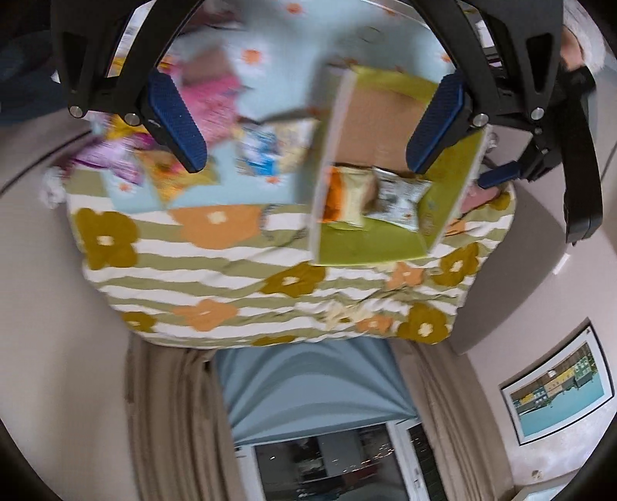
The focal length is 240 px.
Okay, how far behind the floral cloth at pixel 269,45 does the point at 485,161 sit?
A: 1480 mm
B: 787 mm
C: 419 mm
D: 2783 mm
B: 787 mm

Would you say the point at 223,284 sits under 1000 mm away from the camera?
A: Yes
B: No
A: Yes

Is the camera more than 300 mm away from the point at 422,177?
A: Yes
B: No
A: Yes

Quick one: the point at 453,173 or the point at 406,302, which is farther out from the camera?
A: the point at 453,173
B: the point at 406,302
B: the point at 406,302

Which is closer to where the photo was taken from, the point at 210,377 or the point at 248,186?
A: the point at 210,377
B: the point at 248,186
B: the point at 248,186

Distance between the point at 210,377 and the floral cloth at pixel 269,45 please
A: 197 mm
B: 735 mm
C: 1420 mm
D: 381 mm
C: 1420 mm

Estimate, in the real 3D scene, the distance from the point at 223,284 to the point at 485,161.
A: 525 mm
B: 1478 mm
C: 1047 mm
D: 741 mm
B: 1478 mm

